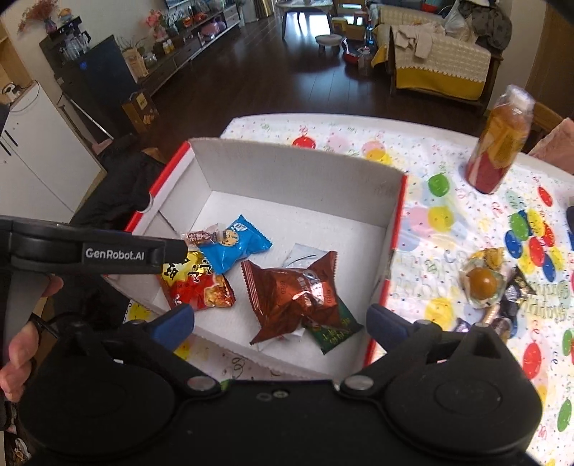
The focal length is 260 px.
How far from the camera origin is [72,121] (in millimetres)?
1459

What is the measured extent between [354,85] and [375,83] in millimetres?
188

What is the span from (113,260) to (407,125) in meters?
0.521

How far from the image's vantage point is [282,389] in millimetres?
56

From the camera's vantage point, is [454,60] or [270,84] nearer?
[454,60]

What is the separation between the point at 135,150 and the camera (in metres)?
1.769

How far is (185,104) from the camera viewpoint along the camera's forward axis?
1.993m

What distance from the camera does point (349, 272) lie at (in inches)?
12.69

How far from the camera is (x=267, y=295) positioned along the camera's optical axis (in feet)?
0.785

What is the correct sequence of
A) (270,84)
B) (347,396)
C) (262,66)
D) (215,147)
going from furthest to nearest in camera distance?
(262,66) → (270,84) → (215,147) → (347,396)

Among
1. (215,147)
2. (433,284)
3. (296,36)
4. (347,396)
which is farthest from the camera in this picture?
(296,36)

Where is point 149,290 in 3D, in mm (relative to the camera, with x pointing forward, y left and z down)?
(318, 173, 61)

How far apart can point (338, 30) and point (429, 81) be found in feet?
5.829

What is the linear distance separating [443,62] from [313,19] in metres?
2.741

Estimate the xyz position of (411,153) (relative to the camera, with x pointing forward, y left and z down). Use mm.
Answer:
(403, -224, -155)

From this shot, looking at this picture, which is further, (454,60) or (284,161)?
(454,60)

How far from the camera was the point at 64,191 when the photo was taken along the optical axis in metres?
1.346

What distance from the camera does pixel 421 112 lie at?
1.532 metres

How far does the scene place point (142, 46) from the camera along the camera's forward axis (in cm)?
187.8

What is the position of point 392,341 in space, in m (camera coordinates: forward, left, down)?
(0.096, -0.045, 0.039)

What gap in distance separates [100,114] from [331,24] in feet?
8.868

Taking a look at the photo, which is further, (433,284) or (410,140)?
(410,140)

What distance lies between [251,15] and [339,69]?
267.1 cm
